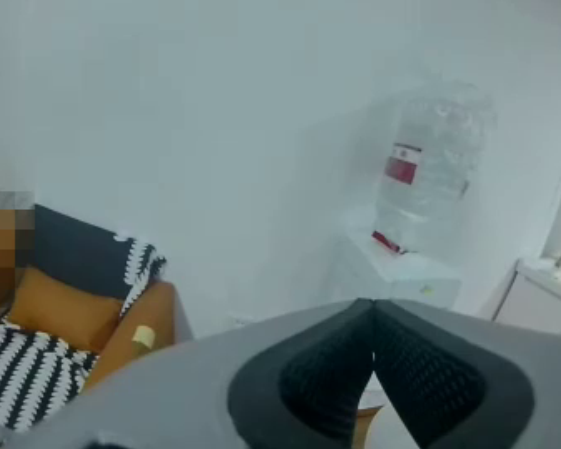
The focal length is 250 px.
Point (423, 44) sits 60.6cm from the camera.
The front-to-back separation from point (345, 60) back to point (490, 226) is 23.6cm.
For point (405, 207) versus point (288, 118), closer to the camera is point (405, 207).
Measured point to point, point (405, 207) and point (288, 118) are 42.3cm apart.
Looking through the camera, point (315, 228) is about 84.1cm away.
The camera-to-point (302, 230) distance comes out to 84.2cm.
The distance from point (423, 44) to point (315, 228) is 74.1cm.
